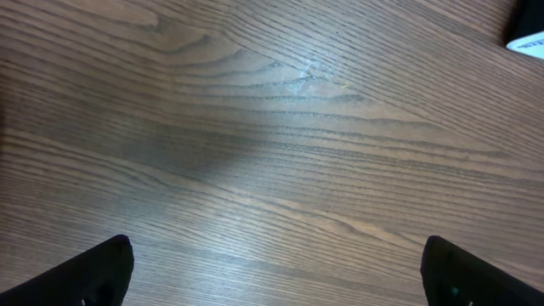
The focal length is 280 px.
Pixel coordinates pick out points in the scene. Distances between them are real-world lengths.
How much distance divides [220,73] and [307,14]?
0.290 ft

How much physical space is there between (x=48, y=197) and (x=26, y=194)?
0.016 metres

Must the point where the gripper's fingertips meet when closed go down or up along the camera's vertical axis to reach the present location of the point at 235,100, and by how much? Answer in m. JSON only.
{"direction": "up", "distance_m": 0.080}

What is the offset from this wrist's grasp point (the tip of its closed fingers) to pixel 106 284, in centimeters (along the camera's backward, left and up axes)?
(1.2, 5.0, -0.6)

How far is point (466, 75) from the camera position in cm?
26.8

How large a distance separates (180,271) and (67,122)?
0.172m

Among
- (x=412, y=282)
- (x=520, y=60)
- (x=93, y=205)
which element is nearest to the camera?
(x=93, y=205)

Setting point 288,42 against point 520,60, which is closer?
point 288,42

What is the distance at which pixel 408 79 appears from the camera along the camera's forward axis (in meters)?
0.260

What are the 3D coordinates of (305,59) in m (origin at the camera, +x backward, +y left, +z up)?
(-0.241, -0.028, 0.082)

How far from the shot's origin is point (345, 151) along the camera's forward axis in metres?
0.270

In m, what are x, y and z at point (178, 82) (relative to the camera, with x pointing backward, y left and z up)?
(-0.230, 0.079, 0.060)

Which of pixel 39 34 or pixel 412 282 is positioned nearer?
pixel 39 34

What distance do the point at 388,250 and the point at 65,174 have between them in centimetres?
33.1

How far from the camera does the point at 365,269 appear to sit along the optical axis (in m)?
0.314

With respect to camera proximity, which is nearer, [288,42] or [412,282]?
[288,42]

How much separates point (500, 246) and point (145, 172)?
16.36 inches

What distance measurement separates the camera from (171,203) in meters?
0.257

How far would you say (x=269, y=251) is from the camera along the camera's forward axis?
0.942 feet

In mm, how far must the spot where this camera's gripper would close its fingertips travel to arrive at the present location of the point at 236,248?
199

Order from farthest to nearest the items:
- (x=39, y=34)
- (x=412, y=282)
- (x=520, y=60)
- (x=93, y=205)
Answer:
(x=412, y=282), (x=520, y=60), (x=93, y=205), (x=39, y=34)

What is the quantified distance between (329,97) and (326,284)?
0.682 feet

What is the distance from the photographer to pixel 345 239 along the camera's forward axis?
0.298 meters

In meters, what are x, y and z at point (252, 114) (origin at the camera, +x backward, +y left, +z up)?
(-0.246, 0.019, 0.035)

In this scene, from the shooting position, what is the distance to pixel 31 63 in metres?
0.210

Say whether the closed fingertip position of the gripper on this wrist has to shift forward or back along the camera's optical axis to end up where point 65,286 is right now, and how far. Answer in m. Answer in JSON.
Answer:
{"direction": "back", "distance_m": 0.028}

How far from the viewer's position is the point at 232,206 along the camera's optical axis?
267 millimetres
